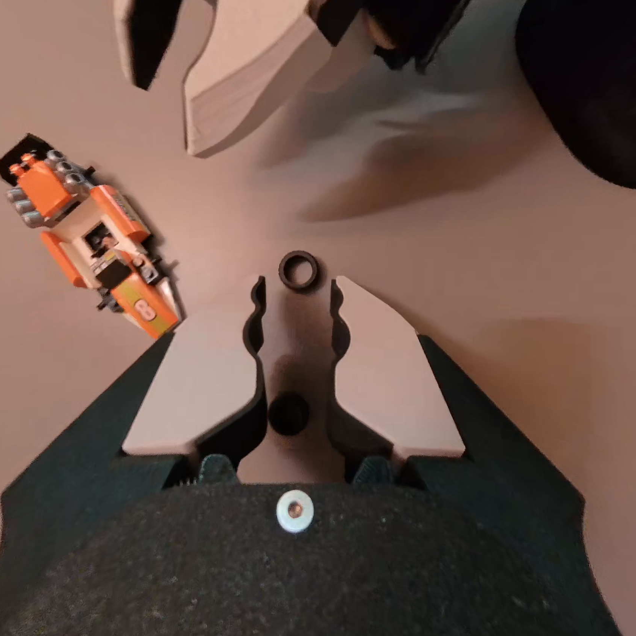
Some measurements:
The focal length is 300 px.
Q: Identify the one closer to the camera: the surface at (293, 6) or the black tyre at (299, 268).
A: the surface at (293, 6)
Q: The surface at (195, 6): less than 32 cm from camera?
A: yes
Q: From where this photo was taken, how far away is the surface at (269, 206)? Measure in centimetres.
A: 16.1 cm
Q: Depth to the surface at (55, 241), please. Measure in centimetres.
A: 15.0 cm
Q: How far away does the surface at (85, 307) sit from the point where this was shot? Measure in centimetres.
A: 16.6 cm
